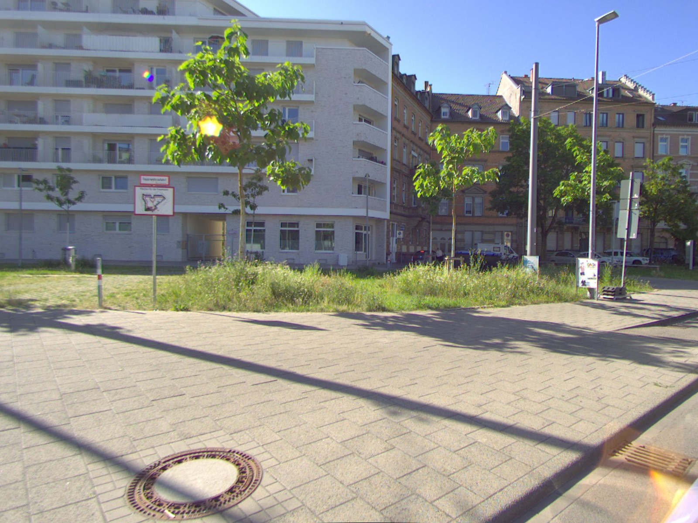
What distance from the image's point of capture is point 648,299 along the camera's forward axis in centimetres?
1312

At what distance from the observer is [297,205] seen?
1343 inches

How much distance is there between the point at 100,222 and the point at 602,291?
1385 inches

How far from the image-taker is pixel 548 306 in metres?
10.6

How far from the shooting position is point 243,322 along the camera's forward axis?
7469mm

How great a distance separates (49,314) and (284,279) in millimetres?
4761

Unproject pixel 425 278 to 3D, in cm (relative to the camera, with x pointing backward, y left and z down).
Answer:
(-1261, -227, 47)

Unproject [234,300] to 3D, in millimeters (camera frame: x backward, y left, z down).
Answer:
(-9101, 2368, 773)

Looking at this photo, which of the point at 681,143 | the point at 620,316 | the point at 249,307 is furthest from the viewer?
the point at 681,143

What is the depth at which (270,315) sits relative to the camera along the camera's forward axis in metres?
8.22

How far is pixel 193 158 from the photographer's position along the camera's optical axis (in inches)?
445

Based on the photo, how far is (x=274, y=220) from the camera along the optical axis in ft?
114

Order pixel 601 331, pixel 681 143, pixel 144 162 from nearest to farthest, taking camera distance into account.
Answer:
pixel 601 331 → pixel 144 162 → pixel 681 143

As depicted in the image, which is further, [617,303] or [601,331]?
[617,303]

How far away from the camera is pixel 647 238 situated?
49035 millimetres

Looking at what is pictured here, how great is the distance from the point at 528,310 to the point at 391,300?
326 centimetres

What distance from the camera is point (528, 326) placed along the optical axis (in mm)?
7804

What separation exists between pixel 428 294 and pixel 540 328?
4.08m

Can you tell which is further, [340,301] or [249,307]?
[340,301]

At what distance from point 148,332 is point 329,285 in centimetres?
444

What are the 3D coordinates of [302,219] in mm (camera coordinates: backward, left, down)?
(-34707, 3669, -3280)

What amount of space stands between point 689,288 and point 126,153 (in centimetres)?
3742

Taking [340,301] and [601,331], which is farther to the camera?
[340,301]
